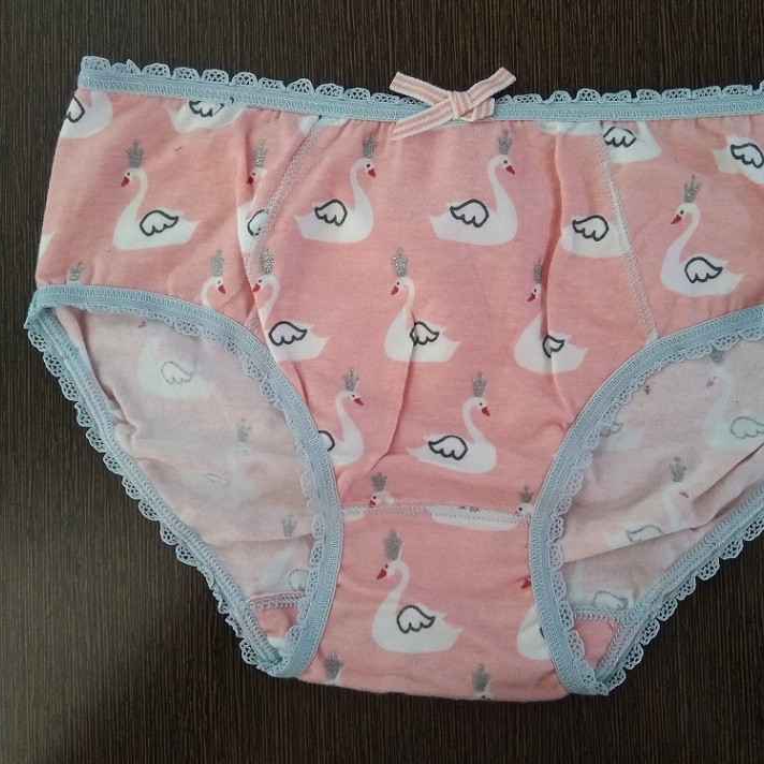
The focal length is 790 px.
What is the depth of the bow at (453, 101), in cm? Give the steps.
Edges: (390, 87), (515, 81)
Actual size ≈ 4.8 cm
Size in the image = √((515 − 390)² + (87 − 81)²) = 125 px
Distance = focal length × actual size ÷ size in the image = 790 × 4.8 ÷ 125 = 30.3 cm
